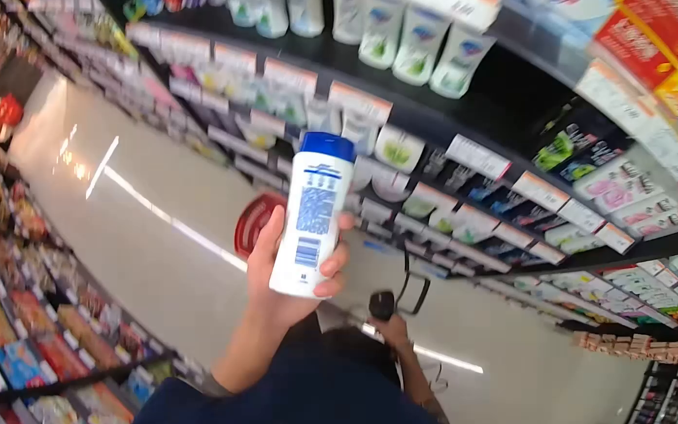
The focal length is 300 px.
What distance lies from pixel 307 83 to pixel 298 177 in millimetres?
230

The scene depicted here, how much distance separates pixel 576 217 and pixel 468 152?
0.23 metres

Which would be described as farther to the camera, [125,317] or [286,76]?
[125,317]

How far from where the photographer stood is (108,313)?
1497 mm

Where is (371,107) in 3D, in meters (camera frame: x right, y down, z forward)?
(0.046, -0.153, 0.417)

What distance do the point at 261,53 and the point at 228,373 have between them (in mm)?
483

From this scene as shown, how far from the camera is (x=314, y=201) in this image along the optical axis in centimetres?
26.7

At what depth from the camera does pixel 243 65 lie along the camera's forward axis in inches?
18.01

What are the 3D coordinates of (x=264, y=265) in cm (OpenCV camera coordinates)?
(-7.1, 5.1, 27.6)

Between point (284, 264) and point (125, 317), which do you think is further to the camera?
point (125, 317)

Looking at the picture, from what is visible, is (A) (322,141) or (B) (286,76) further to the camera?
(B) (286,76)

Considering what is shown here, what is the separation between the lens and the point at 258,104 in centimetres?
62.1

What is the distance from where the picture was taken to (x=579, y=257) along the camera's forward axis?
0.58 m

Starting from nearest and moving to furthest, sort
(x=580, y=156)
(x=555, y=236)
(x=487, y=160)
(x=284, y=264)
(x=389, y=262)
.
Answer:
1. (x=284, y=264)
2. (x=580, y=156)
3. (x=487, y=160)
4. (x=555, y=236)
5. (x=389, y=262)

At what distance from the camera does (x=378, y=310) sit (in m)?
0.70

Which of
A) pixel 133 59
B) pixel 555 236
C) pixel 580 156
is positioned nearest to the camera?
pixel 580 156

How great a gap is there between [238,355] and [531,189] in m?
0.48

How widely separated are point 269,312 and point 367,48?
37.7 centimetres

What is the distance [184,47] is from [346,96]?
37.1 cm

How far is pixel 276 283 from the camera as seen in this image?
266mm

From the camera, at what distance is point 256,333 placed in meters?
0.32

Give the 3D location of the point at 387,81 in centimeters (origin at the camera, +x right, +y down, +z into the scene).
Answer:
(7.8, -21.1, 44.6)

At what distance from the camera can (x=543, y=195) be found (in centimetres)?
38.7
